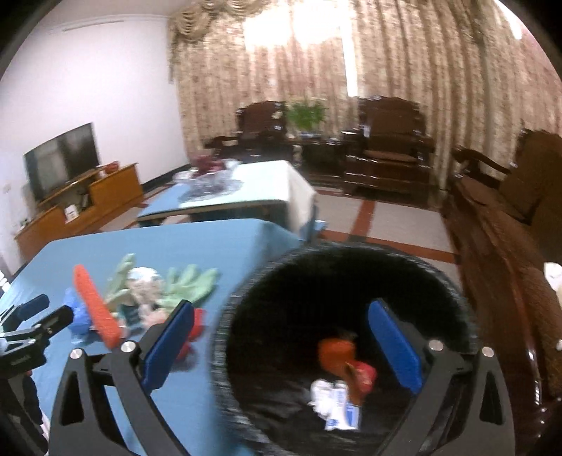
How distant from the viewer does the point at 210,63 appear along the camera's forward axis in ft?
8.022

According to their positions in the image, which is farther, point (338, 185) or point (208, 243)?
point (338, 185)

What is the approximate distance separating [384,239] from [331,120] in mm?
1758

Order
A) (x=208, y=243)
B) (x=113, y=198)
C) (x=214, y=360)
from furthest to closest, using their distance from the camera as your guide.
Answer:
1. (x=113, y=198)
2. (x=208, y=243)
3. (x=214, y=360)

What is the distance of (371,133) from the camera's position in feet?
6.474

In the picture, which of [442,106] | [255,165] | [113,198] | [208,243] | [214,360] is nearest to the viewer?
[214,360]

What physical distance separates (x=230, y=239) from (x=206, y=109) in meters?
3.497

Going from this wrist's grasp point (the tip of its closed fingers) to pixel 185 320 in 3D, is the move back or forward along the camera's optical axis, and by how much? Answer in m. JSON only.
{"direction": "back", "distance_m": 0.036}

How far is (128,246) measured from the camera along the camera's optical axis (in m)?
0.481

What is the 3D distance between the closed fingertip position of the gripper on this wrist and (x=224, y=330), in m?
0.138

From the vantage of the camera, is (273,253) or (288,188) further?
(288,188)

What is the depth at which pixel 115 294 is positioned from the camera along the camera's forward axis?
23.6cm

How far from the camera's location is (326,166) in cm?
217.8

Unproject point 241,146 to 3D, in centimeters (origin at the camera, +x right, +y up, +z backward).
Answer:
(-52.7, 120.5, -260.5)

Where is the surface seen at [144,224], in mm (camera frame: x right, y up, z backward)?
(-517, 55, -695)

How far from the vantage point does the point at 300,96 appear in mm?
2255

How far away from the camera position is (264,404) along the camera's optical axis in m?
0.214

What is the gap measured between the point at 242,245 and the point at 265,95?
2792 mm

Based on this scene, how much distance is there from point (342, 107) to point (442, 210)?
162.0 cm

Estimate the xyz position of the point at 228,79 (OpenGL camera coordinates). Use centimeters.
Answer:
(-78.8, 238.6, -251.2)

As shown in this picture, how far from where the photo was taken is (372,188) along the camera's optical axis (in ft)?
5.687

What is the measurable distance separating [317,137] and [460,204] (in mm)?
1512

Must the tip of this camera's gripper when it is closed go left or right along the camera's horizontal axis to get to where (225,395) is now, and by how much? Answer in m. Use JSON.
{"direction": "left", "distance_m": 0.053}

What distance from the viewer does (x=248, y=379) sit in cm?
21.9

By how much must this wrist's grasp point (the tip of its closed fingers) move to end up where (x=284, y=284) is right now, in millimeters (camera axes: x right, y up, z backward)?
(3, -33, -197)

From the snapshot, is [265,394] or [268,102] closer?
[265,394]

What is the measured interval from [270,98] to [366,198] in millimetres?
1866
